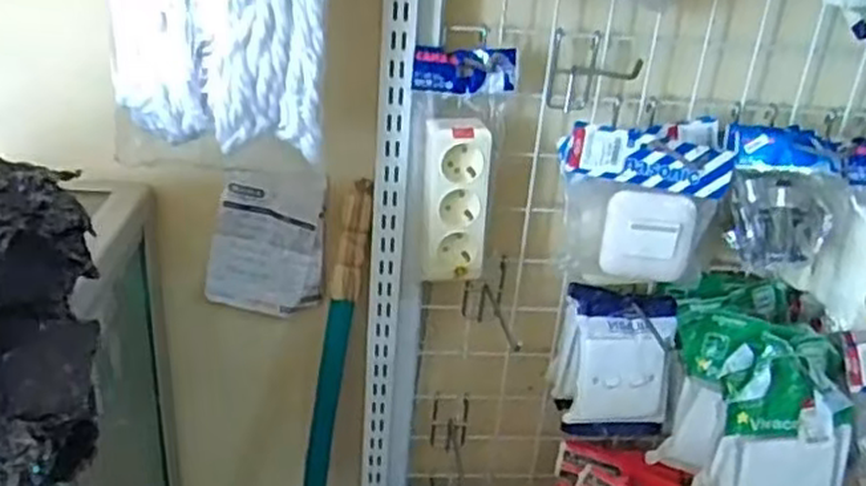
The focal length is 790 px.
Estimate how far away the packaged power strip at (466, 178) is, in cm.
75.1
